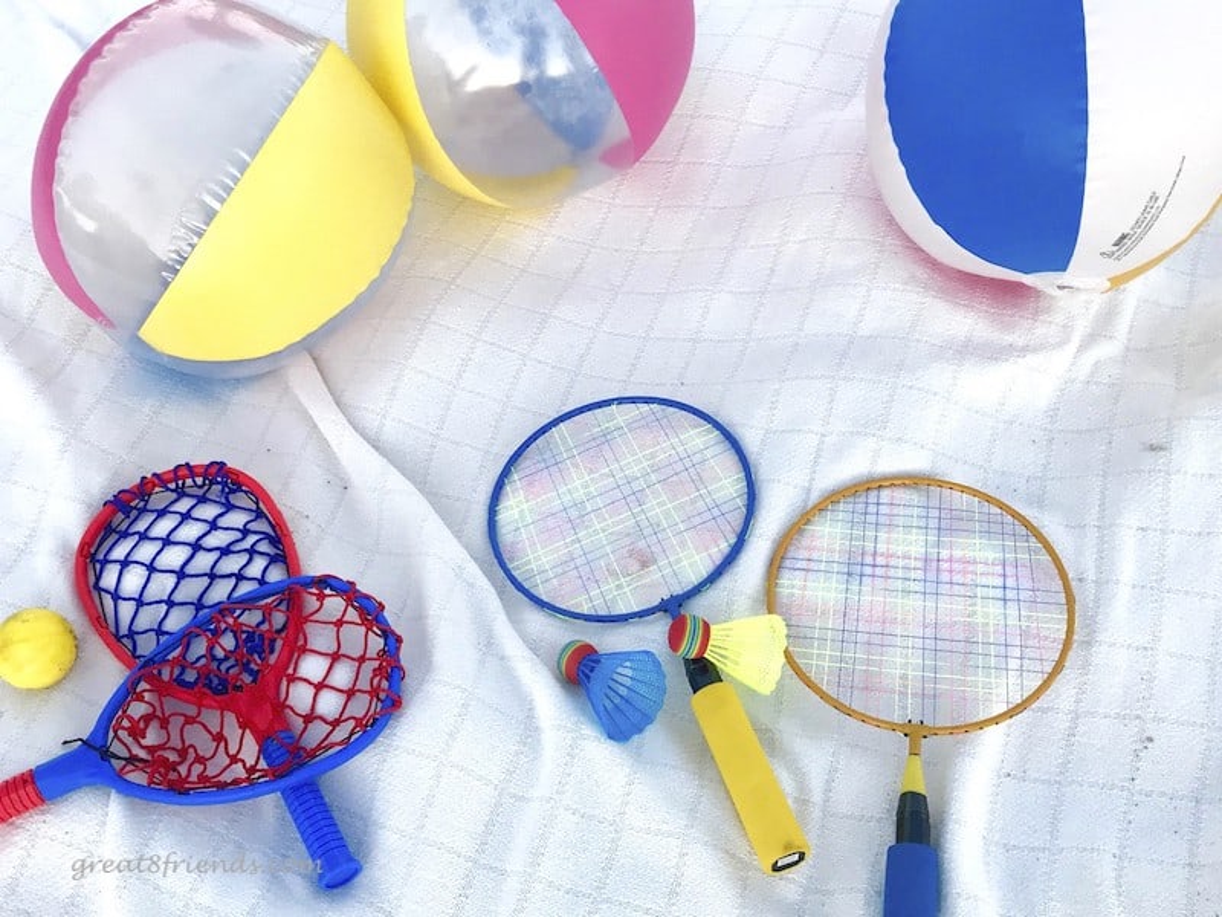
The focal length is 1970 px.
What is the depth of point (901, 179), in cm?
144.5
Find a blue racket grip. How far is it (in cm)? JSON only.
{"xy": [315, 826], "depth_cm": 128.0}
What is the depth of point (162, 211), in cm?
139.2
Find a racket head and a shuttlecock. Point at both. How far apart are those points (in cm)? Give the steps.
Racket head: pixel (231, 662), depth ≈ 134.9 cm
Shuttlecock: pixel (735, 647), depth ≈ 132.4 cm
Offset across the image ≈ 34.4 cm
Depth offset = 134.9 − 132.4 = 2.5 cm
Total distance = √(offset across the image² + depth offset²) = √(34.4² + 2.5²) = 34.5 cm
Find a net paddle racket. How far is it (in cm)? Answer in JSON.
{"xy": [645, 554], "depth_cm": 140.6}
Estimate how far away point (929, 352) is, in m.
1.482
